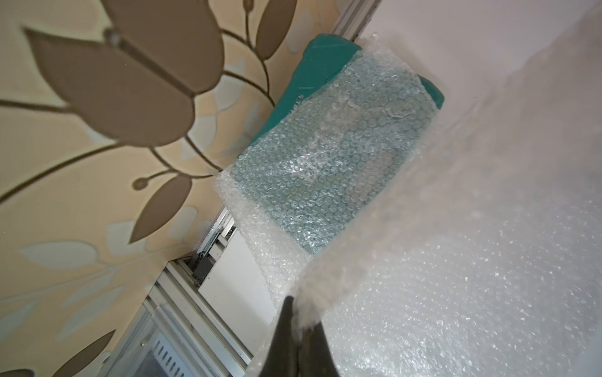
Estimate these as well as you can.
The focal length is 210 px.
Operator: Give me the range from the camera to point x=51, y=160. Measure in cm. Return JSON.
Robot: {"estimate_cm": 17.4}
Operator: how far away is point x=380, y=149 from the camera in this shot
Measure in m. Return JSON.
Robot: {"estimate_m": 0.257}
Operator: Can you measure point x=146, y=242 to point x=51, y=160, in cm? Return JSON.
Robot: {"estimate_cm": 16.9}
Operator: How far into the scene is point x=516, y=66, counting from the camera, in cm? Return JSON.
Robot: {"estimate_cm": 28.0}
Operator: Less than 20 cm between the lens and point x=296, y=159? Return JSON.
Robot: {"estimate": false}
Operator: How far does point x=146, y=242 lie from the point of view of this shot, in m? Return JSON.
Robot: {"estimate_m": 0.311}
